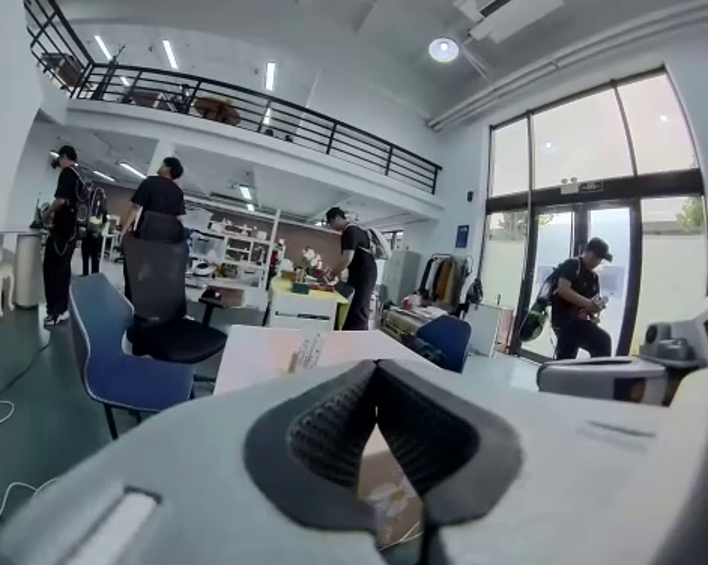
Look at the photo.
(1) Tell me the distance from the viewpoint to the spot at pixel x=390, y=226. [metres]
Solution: 6.259 metres.
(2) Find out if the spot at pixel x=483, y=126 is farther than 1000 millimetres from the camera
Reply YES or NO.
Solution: YES.
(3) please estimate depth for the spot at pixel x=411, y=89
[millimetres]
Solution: 4049 millimetres.
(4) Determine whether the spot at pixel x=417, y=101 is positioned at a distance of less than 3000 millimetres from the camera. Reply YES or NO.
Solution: NO.
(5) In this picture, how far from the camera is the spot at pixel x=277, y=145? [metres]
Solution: 3.186 metres.
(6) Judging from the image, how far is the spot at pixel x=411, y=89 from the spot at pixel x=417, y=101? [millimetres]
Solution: 327 millimetres.
